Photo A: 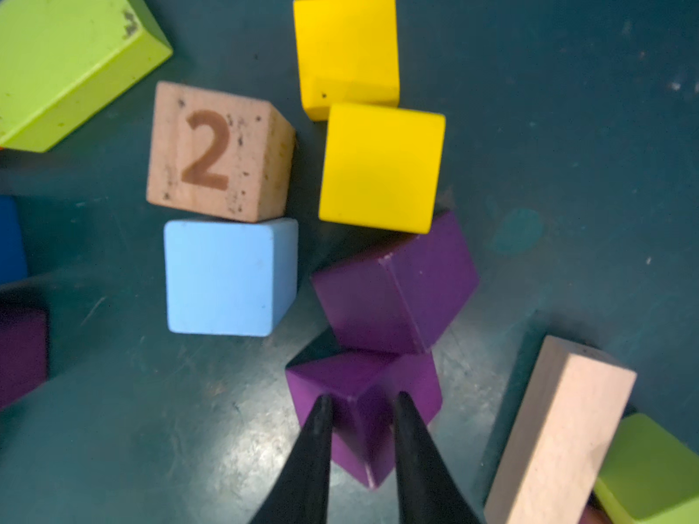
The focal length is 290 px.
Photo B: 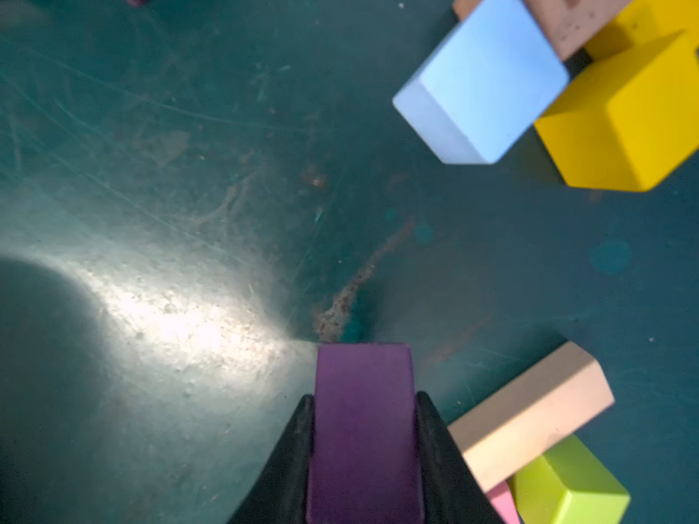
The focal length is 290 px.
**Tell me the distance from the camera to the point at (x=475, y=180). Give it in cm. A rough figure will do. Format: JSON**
{"answer_cm": 11}

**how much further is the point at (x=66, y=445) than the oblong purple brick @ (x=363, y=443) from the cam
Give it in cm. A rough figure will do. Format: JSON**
{"answer_cm": 4}

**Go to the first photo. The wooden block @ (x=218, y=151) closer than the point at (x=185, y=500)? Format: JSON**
{"answer": true}

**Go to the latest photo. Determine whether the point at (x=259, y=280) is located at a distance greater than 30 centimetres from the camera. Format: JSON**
{"answer": false}

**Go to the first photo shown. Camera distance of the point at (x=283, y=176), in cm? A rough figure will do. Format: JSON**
{"answer_cm": 9}

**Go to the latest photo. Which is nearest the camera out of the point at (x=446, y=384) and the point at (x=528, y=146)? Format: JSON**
{"answer": "point at (x=528, y=146)"}

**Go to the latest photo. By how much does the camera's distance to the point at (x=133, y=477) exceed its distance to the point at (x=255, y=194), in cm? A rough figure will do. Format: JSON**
{"answer_cm": 2}

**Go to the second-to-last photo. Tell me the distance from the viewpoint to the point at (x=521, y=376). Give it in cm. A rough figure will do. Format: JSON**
{"answer_cm": 11}

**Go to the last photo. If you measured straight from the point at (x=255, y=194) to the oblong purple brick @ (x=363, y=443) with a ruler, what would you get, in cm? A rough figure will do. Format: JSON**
{"answer_cm": 8}

